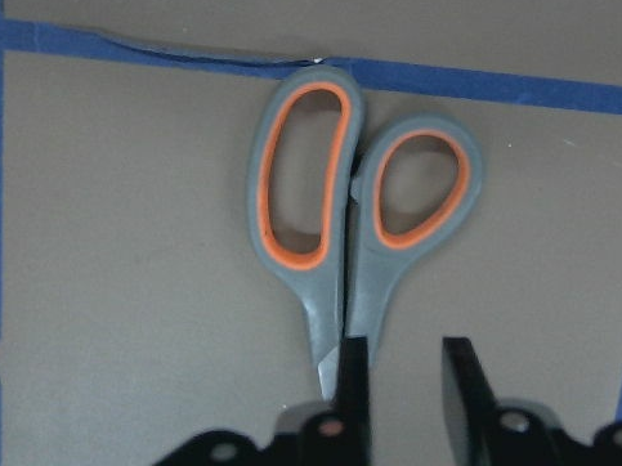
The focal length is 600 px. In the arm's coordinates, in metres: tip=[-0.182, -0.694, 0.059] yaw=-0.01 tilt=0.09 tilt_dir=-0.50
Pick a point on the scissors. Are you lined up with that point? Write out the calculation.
Scissors: at (358, 196)
Spot straight below the gripper: (385, 305)
Offset right in the picture ≈ -0.008 m
Offset up in the picture ≈ 0.038 m
Picture right, in the arm's axes = (cos(yaw), sin(yaw)) = (cos(-0.01), sin(-0.01)) = (1.000, -0.010)
Picture up, in the arm's axes = (-sin(yaw), cos(yaw)) = (0.010, 1.000)
Move = offset right * picture right + offset up * picture up = -0.008 * (1.000, -0.010) + 0.038 * (0.010, 1.000) = (-0.008, 0.038) m
New position = tip + move = (-0.182, -0.694) + (-0.008, 0.038) = (-0.190, -0.656) m
Length of the move = sqrt((-0.008)^2 + 0.038^2) = 0.039 m
Lined up (within 0.02 m)? 0.039 >= 0.02, so no
